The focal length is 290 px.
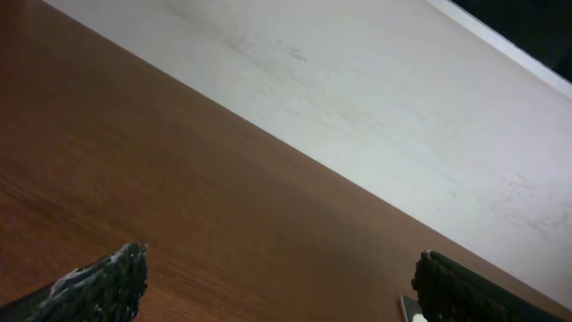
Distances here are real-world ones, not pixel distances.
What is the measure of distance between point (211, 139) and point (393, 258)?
0.373 meters

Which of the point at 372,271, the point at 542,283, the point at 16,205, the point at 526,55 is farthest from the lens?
the point at 542,283

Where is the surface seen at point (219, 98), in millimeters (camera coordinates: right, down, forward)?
(-145, -137, 627)

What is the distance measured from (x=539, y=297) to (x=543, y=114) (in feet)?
1.495

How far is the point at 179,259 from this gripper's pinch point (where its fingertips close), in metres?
0.226

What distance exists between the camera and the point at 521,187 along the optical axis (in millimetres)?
620

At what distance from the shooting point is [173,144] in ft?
1.420

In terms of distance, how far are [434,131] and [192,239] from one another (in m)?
0.517

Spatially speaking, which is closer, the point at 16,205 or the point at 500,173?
the point at 16,205

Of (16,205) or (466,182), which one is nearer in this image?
(16,205)

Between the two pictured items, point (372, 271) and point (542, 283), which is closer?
point (372, 271)

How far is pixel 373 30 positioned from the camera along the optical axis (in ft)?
1.756

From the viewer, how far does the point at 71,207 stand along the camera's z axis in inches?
10.64

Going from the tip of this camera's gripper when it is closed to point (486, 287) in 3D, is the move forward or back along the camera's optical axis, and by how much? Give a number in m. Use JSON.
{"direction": "back", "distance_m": 0.026}

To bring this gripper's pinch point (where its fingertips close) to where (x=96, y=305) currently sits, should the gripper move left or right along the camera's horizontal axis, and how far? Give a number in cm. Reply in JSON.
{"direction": "left", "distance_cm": 4.6}

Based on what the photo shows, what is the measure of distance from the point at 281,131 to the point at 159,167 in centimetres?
31.4

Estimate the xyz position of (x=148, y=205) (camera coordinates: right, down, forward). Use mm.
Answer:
(-152, 48, 320)

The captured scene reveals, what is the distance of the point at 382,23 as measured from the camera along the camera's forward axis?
52.8cm

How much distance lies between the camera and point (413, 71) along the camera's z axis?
0.554 metres

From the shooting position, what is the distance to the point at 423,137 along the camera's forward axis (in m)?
0.604

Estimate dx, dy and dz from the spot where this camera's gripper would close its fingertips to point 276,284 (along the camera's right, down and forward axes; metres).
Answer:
(-0.010, 0.103, 0.228)

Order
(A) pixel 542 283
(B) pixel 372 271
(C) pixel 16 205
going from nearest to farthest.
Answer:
1. (C) pixel 16 205
2. (B) pixel 372 271
3. (A) pixel 542 283

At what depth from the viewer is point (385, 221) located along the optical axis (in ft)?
1.937

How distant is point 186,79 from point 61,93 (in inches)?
10.13

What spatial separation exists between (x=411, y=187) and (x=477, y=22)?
342mm

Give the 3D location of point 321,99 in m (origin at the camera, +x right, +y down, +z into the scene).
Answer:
(0.072, -0.129, 0.600)

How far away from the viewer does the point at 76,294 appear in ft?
0.210
